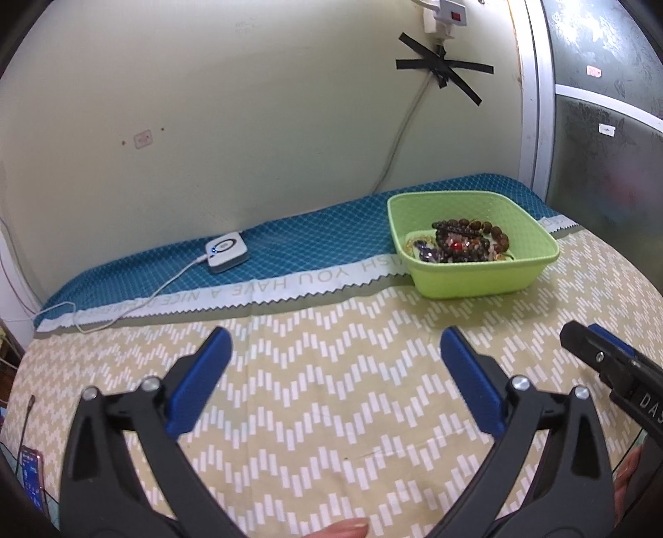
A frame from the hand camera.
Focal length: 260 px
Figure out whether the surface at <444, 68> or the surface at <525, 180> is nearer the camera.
The surface at <444, 68>.
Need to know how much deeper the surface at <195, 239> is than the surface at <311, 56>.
10.7 centimeters.
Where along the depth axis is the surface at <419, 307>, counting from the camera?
22.1 centimeters.
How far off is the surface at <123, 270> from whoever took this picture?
36.3 centimeters.
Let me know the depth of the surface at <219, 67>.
25.8 centimeters.
